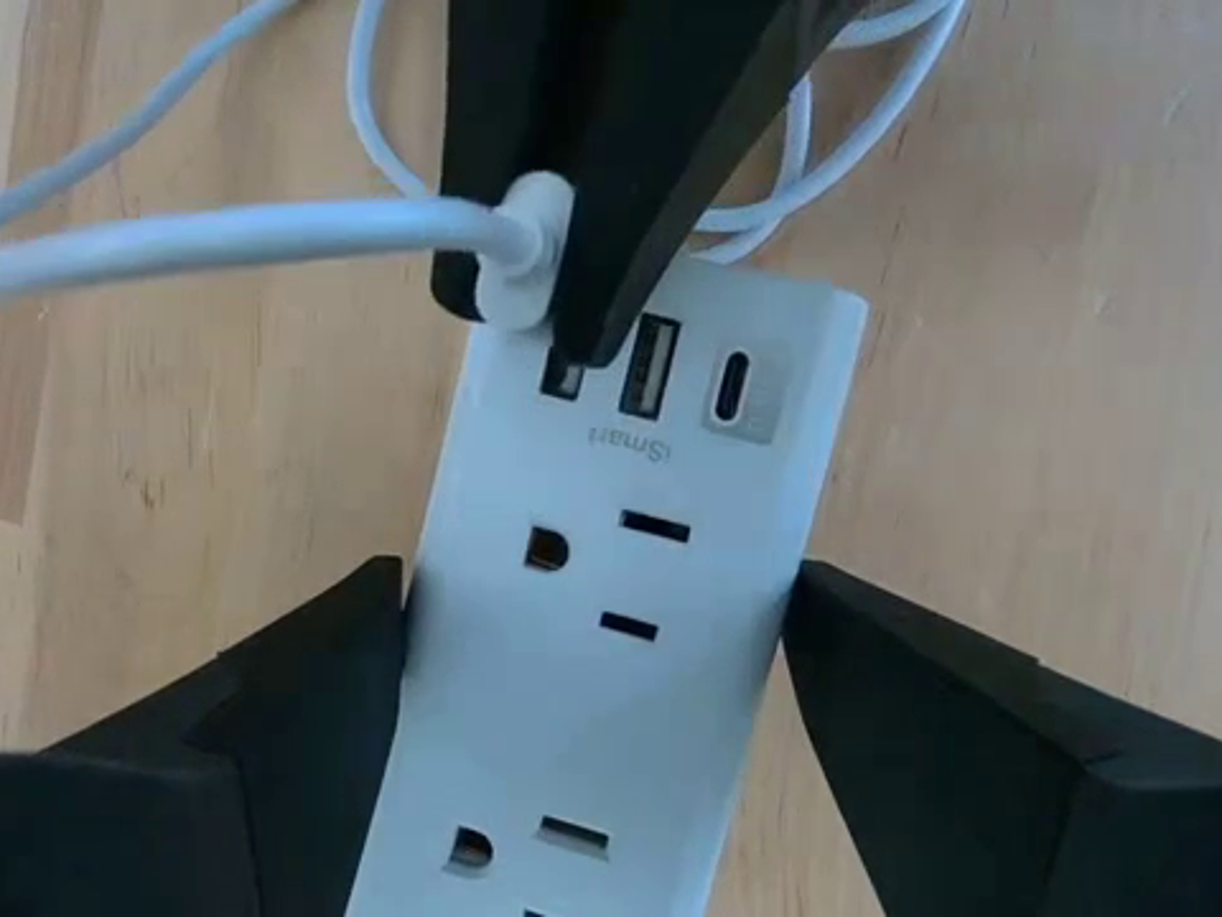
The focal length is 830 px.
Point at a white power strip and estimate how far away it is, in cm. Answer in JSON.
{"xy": [617, 520], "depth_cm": 9.7}
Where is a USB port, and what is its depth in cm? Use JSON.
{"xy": [655, 329], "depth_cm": 9.5}
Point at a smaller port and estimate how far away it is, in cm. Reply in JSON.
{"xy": [737, 373], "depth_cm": 9.5}
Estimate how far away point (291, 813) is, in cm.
6.6
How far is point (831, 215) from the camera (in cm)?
13.8
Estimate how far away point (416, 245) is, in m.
0.069
